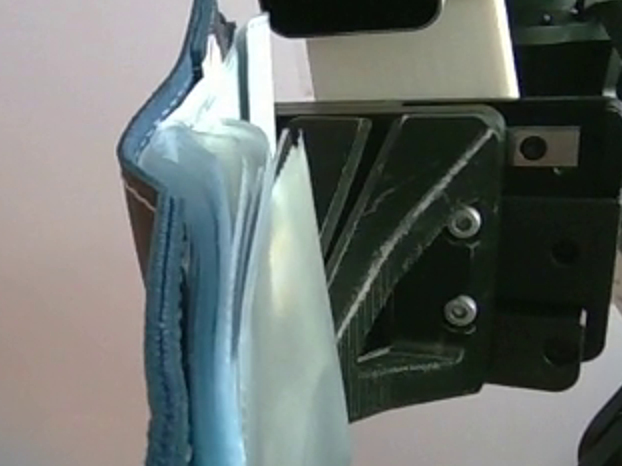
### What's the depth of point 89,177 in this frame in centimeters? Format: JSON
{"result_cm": 77.3}

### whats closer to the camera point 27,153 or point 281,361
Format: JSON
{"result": "point 281,361"}

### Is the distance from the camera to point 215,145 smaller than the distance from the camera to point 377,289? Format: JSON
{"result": true}

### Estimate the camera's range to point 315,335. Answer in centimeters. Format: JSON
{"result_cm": 13.0}

